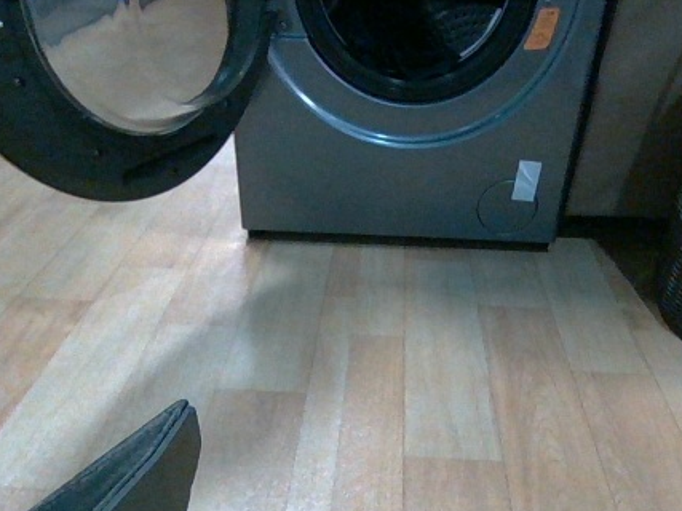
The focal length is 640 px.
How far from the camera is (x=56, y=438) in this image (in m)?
0.802

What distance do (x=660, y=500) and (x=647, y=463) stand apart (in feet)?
0.197

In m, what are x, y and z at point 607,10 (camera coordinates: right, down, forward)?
(0.422, -0.387, 1.006)

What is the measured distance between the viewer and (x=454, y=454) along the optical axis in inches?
30.89

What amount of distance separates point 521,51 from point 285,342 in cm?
59.5

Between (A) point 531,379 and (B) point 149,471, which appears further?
(A) point 531,379

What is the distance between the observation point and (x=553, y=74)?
103.5 centimetres

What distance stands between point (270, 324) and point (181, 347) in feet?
0.465

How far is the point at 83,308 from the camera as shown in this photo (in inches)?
41.01

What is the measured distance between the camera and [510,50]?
3.386 feet

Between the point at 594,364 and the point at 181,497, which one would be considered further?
the point at 594,364

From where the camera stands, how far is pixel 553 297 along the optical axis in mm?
1098

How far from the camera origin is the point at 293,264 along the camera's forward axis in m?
1.170

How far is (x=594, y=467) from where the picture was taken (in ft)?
2.508

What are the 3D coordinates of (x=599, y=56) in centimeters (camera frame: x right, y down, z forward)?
(42.9, -32.8, 104.9)

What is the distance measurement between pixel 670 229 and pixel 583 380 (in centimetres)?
32.7

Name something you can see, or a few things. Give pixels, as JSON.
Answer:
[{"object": "washing machine", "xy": [379, 189]}]

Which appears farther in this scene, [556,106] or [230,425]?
[556,106]
